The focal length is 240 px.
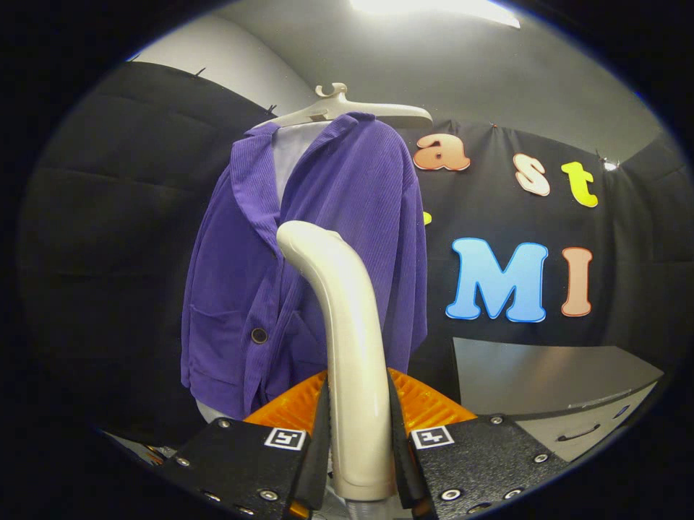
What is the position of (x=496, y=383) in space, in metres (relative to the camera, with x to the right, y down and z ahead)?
(0.204, 0.193, 0.235)

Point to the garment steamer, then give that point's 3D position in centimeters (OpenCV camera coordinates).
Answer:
(350, 347), at (0.2, 5.1, 11.3)

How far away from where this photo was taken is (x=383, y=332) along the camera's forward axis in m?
0.267

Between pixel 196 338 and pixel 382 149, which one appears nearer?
pixel 382 149

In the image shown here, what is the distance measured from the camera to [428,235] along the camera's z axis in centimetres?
75.6

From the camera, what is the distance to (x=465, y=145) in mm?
795

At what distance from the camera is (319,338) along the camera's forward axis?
242 mm

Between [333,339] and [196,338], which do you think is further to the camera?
[196,338]

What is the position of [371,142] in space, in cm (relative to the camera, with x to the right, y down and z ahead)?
(3.3, -18.9, 29.2)

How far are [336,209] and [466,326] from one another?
0.596 m

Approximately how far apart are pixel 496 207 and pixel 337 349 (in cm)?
82.4

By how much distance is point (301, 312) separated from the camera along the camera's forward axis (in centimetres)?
25.7

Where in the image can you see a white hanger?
(350,108)

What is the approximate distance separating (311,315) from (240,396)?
0.210 meters

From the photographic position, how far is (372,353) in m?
0.112

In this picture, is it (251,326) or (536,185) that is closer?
(251,326)

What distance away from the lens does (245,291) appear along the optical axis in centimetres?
30.7

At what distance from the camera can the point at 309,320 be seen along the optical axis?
0.252m

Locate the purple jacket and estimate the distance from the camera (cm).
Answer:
(339,193), 28.4 cm

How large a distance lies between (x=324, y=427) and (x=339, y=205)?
26.2 centimetres
